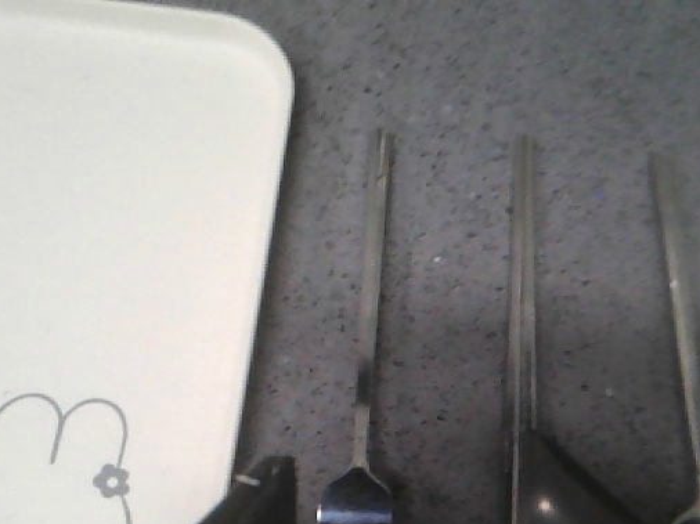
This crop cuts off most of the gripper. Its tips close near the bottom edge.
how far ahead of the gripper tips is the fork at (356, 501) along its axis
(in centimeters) 9.3 centimeters.
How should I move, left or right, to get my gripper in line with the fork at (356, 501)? Left.
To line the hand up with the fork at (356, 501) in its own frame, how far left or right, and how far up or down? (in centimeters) 1.8 centimeters to the left, 6.7 centimeters down.
